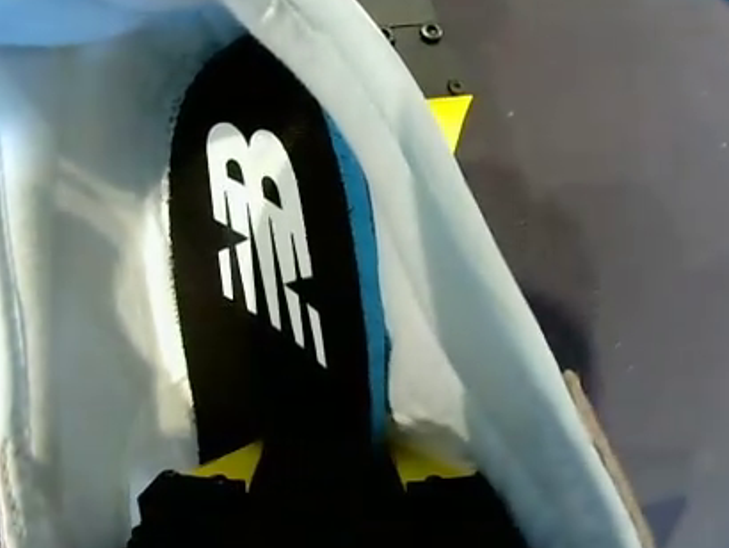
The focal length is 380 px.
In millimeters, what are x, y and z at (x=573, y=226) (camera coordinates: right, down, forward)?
(77, -18, 122)

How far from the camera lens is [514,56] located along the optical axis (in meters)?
0.12

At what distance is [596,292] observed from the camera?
0.402 feet

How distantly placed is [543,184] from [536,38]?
0.06 metres

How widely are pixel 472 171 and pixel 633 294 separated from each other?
0.08m

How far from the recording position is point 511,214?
12.3cm

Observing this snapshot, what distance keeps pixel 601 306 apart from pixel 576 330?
0.046 ft

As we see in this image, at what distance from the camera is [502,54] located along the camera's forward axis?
4.73 inches

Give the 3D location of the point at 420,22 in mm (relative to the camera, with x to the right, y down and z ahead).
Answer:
(24, -98, 121)

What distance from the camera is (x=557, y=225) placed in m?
0.12

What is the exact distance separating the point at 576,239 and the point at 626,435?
0.293ft

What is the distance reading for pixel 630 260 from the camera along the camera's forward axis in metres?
0.12

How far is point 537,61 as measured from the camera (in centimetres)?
12.0

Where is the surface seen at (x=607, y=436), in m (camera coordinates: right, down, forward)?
(0.105, 0.065, 0.124)

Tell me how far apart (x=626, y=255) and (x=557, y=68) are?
0.08 meters

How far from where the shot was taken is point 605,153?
120mm

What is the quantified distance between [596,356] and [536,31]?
13.2cm

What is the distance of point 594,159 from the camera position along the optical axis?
0.12 m
